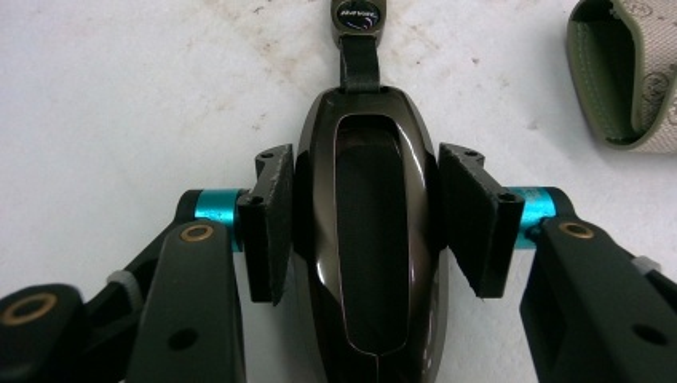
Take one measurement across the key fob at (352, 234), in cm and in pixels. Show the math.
Real span ~ 3.7 cm
Opposite edges: (294, 234), (436, 234)
Span in the image = 436 - 294 = 142 px
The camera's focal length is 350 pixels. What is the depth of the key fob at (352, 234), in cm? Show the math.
Distance = focal length * real span / span in the image = 350 * 3.7 / 142 = 9.1 cm
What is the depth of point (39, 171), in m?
0.113
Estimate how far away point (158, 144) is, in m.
0.117
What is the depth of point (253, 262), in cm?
7.3
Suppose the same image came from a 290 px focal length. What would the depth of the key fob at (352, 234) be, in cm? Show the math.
Distance = focal length * real span / span in the image = 290 * 3.7 / 142 = 7.6 cm
